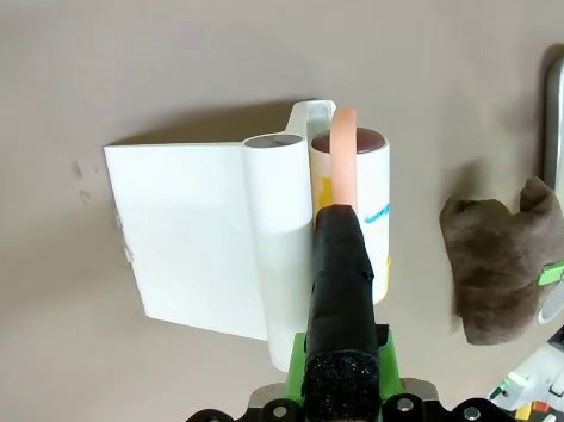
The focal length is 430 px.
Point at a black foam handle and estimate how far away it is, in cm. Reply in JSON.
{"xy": [341, 320], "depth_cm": 12.2}
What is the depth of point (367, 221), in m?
0.211
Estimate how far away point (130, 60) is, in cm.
19.9
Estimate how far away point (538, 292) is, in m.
0.368
